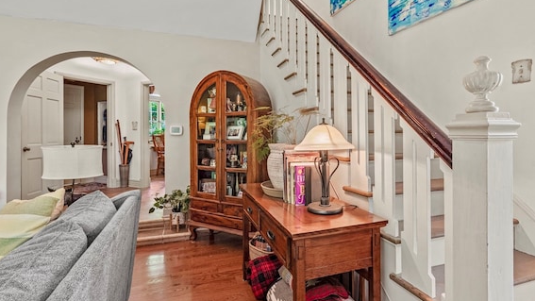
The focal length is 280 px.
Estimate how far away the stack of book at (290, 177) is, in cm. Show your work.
Edge pixels: (305, 151), (305, 204)
True span ≈ 33.2 cm
Span in pixels = 204 - 151 = 53 px
Depth = focal length × true span / span in pixels = 280 × 33.2 / 53 = 175.4 cm
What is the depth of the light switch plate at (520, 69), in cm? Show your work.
Edge pixels: (521, 59), (521, 83)
True span ≈ 12.6 cm
Span in pixels = 83 - 59 = 24 px
Depth = focal length × true span / span in pixels = 280 × 12.6 / 24 = 147.0 cm
